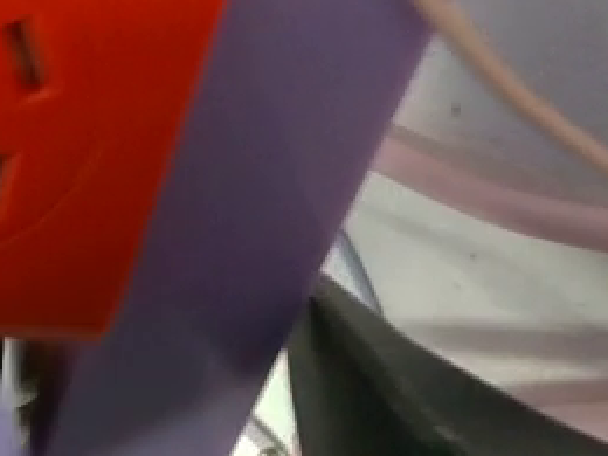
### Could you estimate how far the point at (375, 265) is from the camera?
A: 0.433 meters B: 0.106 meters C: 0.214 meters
C

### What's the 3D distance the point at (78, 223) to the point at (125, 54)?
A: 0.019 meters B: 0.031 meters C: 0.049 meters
A

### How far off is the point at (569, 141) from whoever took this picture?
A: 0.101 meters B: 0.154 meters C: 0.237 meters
B

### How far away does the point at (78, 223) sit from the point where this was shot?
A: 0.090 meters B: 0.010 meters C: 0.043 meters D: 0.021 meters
A

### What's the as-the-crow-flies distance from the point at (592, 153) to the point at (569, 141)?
0.005 meters

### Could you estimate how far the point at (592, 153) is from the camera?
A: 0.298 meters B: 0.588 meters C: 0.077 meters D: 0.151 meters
D

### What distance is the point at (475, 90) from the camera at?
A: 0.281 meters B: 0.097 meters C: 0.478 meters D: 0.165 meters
D

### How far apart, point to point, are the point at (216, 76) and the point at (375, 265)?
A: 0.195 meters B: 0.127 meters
B

